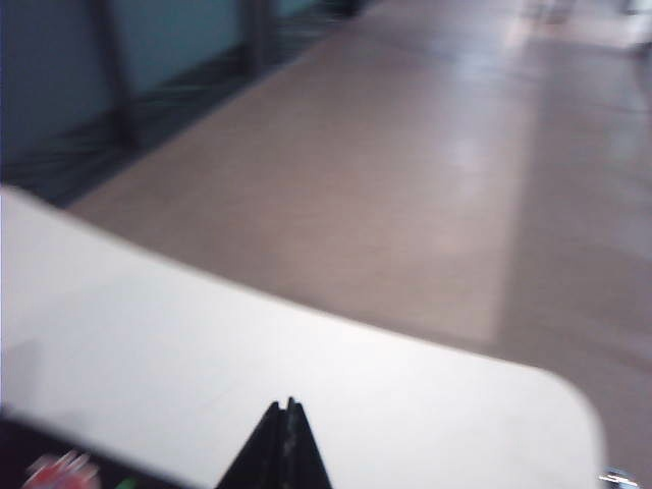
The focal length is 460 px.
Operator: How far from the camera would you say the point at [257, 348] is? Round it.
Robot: Relative to the camera, the point at [257, 348] sits at a depth of 42 centimetres.
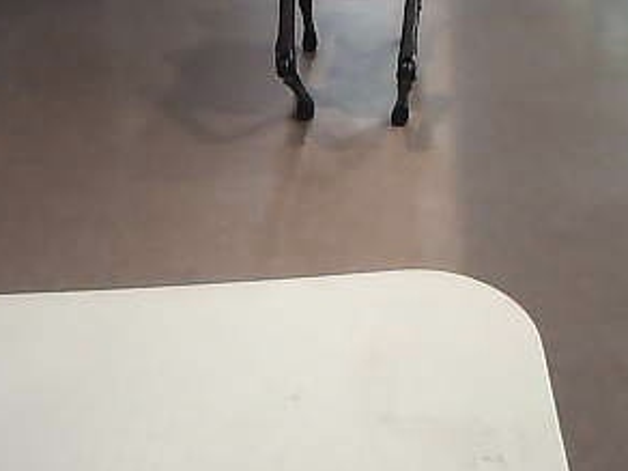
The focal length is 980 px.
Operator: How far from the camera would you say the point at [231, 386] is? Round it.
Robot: Relative to the camera, the point at [231, 386] sits at a depth of 36 centimetres.
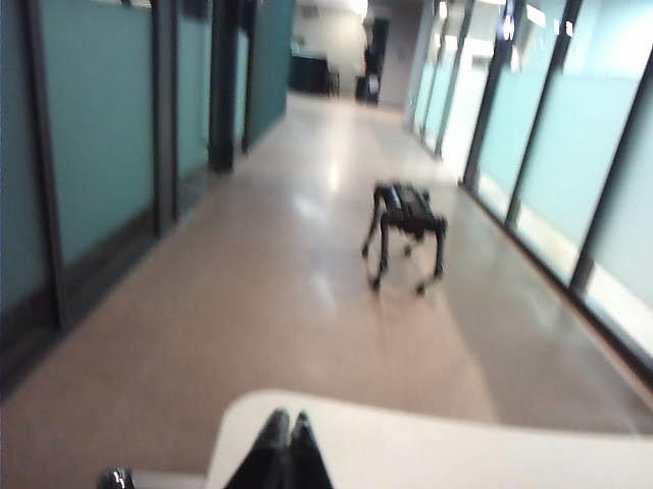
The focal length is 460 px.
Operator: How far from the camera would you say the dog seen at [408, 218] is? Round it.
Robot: Relative to the camera, the dog seen at [408, 218] sits at a depth of 223 centimetres.
